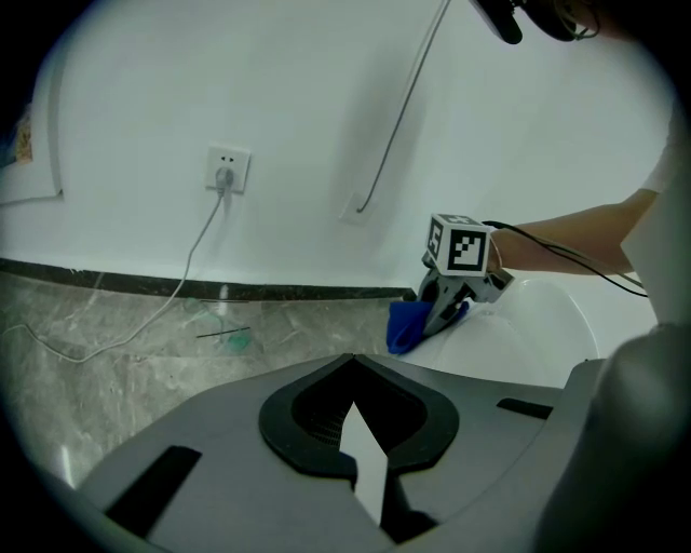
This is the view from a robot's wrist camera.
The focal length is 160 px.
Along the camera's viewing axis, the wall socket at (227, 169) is 251 mm out.
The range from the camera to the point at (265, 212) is 355 mm.
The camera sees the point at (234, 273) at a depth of 435 mm.
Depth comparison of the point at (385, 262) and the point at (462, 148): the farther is the point at (385, 262).
